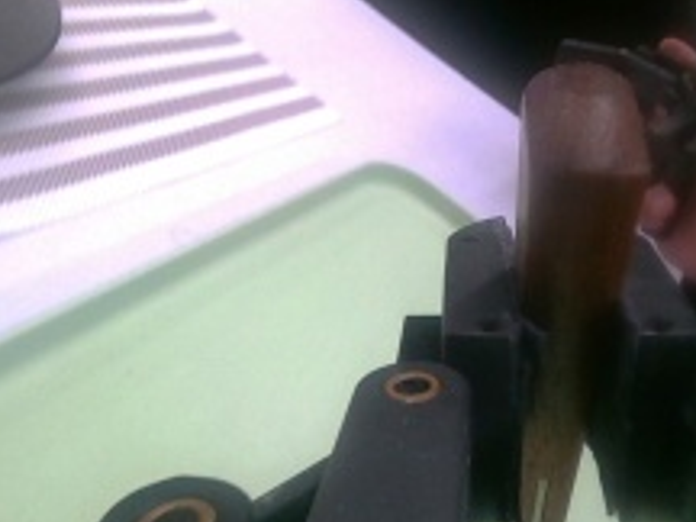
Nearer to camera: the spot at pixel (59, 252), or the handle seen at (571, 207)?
the handle seen at (571, 207)
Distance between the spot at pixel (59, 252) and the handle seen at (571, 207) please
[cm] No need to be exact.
23 centimeters
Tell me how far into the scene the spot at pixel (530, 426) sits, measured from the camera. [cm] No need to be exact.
9 centimeters
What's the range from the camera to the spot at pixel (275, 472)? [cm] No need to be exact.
23 centimeters
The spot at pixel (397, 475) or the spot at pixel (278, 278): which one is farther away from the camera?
the spot at pixel (278, 278)
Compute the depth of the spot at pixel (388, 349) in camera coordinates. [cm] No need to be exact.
30 centimeters
